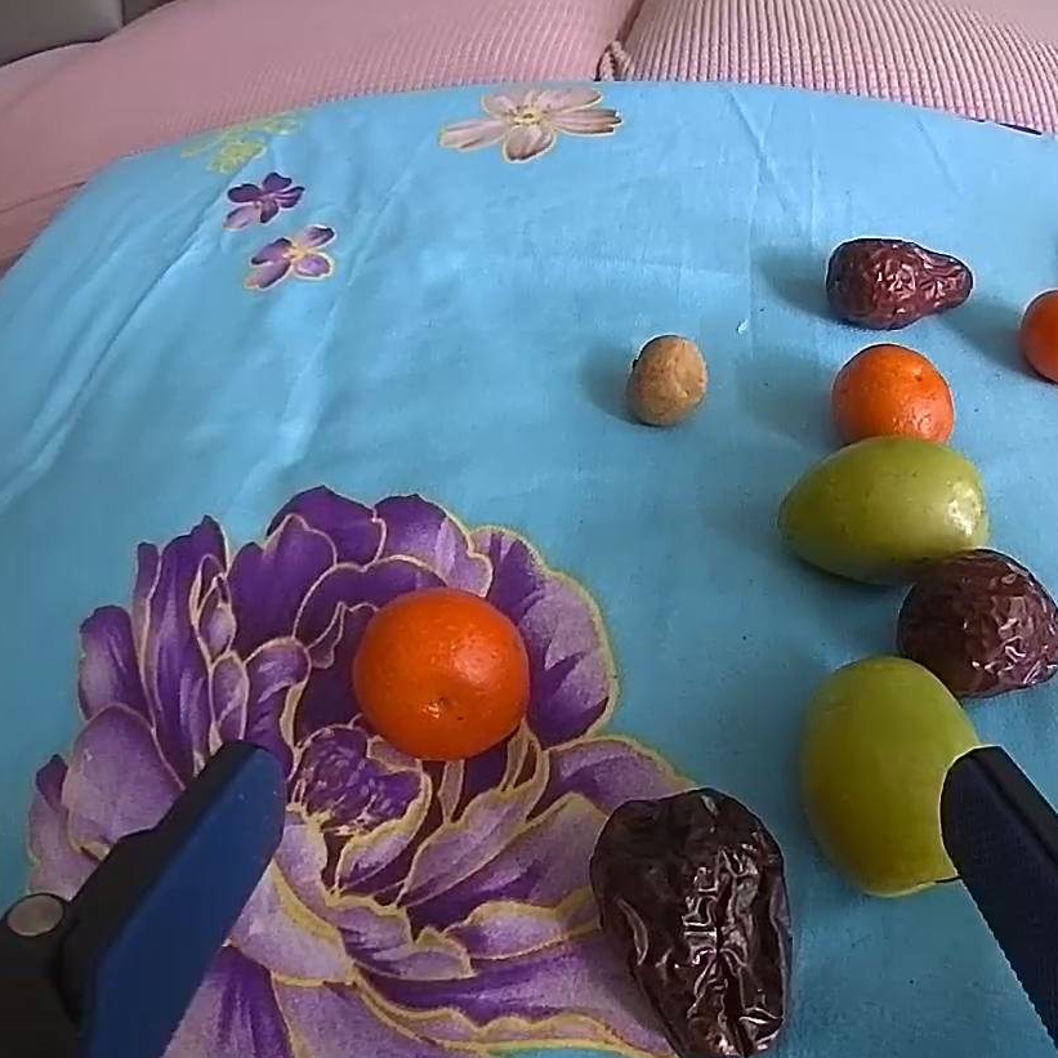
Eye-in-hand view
In the actual world, the tangerine seen at column 442, row 674 is how far from the wrinkled dried date seen at column 697, row 923? Reply in plain English.
Answer: It's about 2.8 inches.
In the real world, how wide is the small tan round fruit seen at column 668, row 378? Reply in plain English.
Answer: It measures about 0.9 inches.
Of the small tan round fruit seen at column 668, row 378 and the wrinkled dried date seen at column 697, row 923, which lies nearer to the camera? Reply in plain English.
Answer: The wrinkled dried date is nearer.
Does the tangerine seen at column 442, row 674 measure wider than 0.74 inches across?
Answer: Yep
Order the tangerine seen at column 442, row 674 and the green fruit seen at column 880, row 775 by distance to the camera: which is closest? Reply in plain English.
Answer: I'd say the green fruit.
